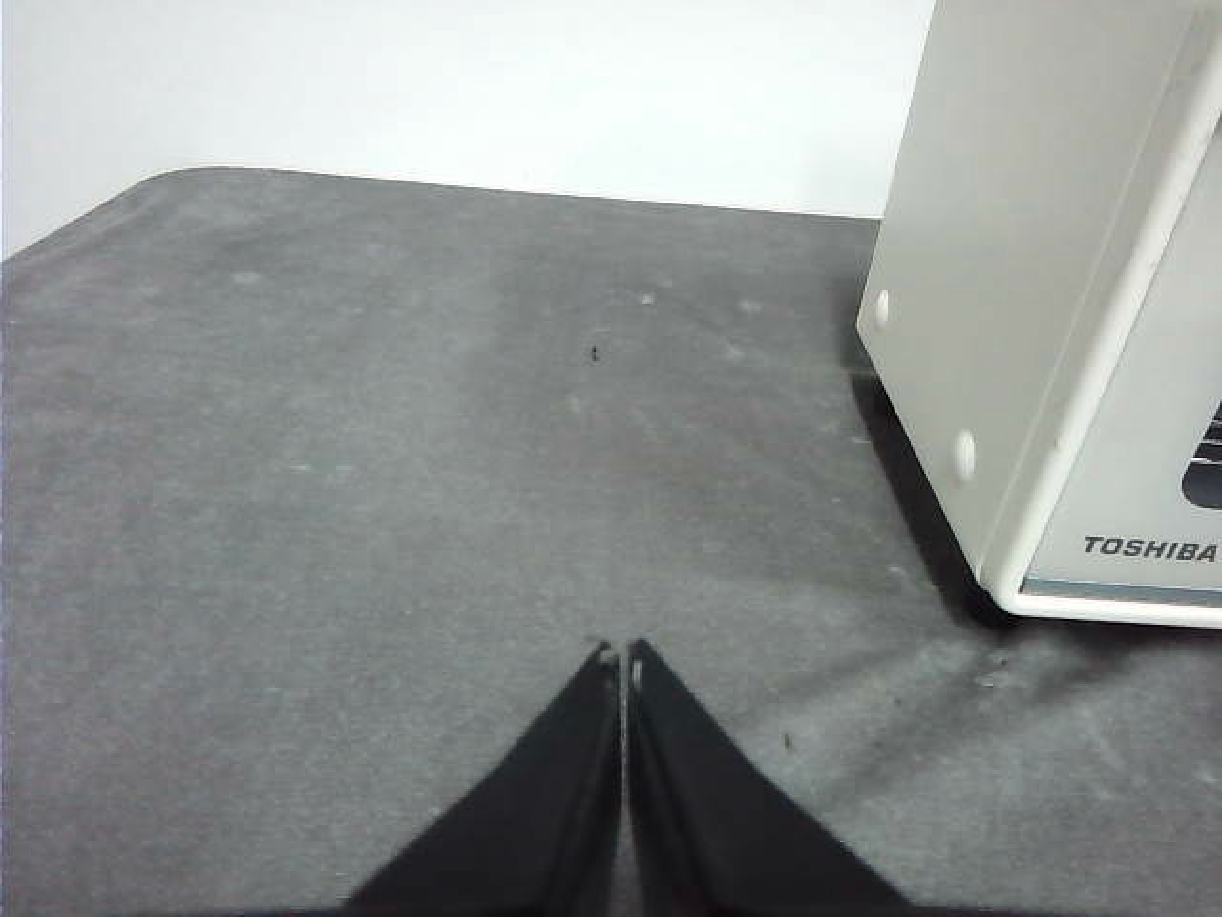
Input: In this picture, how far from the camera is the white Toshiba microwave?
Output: Approx. 24.9 cm
